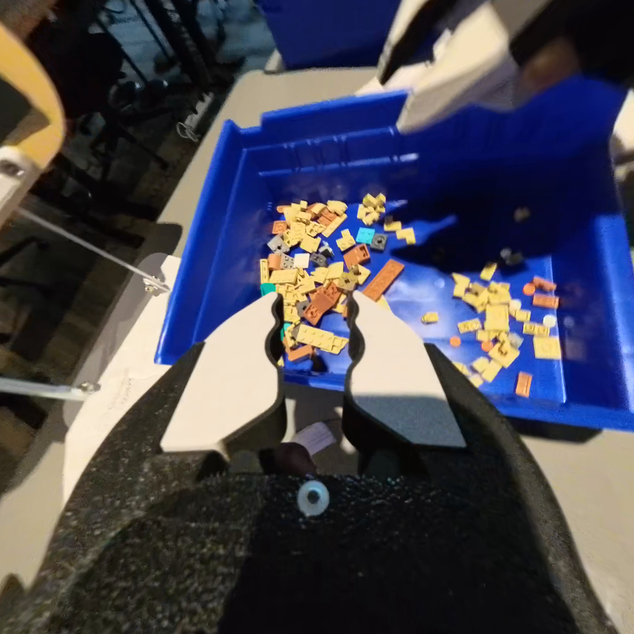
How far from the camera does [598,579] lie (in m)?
0.16

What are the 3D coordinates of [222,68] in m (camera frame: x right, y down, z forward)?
(-0.629, -1.652, 1.768)

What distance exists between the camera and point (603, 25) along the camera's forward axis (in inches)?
3.91

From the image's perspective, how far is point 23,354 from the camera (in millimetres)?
1513

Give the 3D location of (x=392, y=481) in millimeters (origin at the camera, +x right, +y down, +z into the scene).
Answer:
(15, 32, 52)

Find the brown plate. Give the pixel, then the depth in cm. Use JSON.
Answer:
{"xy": [383, 279], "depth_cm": 24.8}

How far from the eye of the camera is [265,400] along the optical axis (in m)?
0.07

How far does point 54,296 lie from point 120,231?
1.913 ft

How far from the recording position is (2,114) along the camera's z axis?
18.1cm

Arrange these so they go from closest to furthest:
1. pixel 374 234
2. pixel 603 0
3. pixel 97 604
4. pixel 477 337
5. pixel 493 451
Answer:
pixel 97 604, pixel 493 451, pixel 603 0, pixel 477 337, pixel 374 234

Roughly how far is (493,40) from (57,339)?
205.4 centimetres

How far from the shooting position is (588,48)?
10.6 centimetres

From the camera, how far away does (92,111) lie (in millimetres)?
1384

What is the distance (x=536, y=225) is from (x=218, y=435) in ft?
0.97

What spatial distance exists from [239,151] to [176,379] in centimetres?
23.9

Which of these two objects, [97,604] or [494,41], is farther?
[494,41]

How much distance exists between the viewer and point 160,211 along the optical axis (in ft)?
5.10

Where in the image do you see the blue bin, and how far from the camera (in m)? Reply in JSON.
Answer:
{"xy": [212, 240], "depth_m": 0.217}

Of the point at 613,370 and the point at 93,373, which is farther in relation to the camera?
the point at 93,373
